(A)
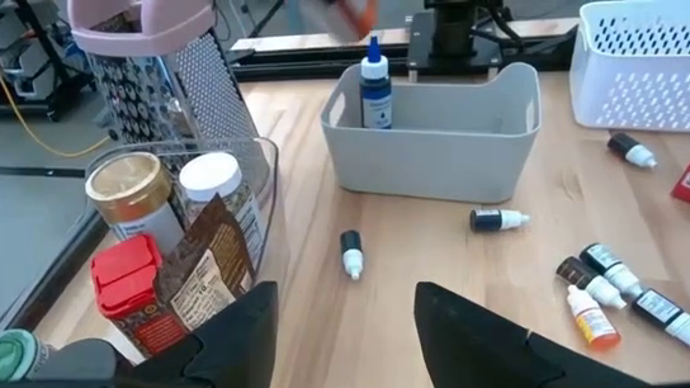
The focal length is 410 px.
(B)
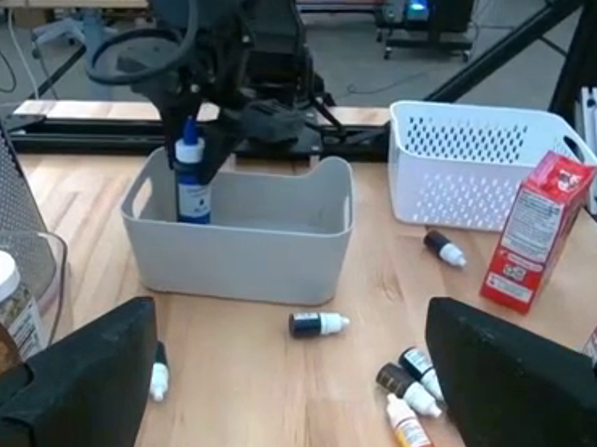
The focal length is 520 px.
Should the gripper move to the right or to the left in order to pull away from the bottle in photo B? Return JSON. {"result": "right"}
